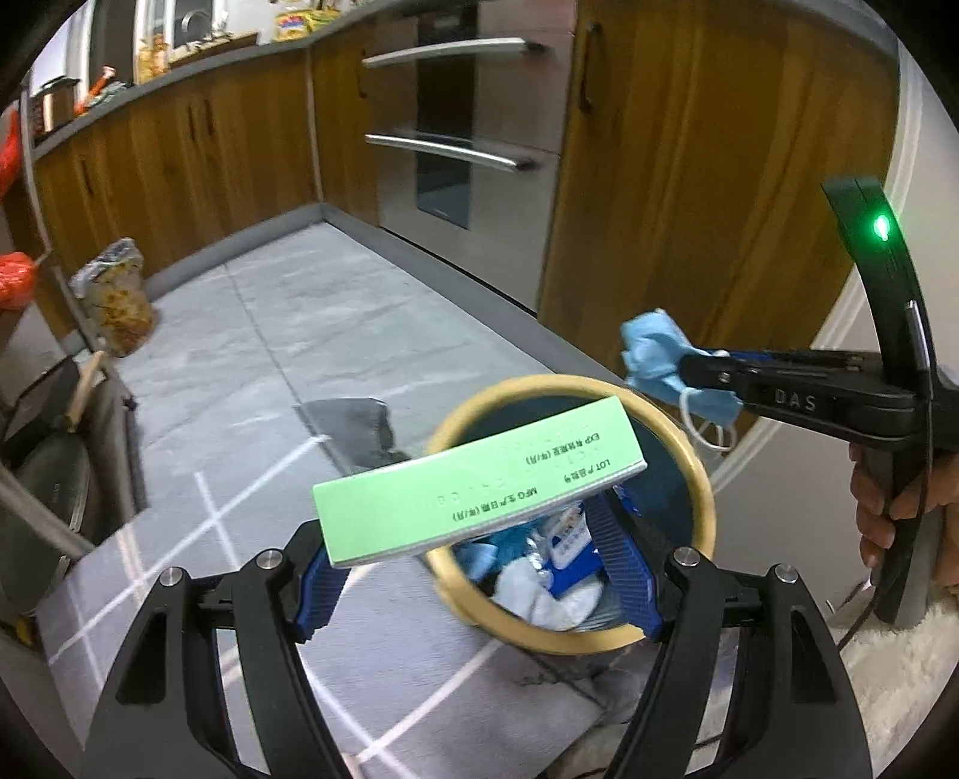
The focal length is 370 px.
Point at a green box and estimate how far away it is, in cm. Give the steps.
Pixel: (473, 483)
Edges: (467, 443), (494, 532)
Size in the image = sqrt((494 - 467)^2 + (532 - 443)^2) = 93 px
Actual size: about 2.0 cm
Depth = focal length * actual size / size in the image = 370 * 2.0 / 93 = 8.0 cm
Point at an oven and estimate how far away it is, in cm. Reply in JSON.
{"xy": [456, 132], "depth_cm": 58.7}
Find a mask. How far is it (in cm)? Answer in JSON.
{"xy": [650, 347], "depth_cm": 19.9}
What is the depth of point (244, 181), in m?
0.952
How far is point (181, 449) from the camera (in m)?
0.569
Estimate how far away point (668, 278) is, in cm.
45.2
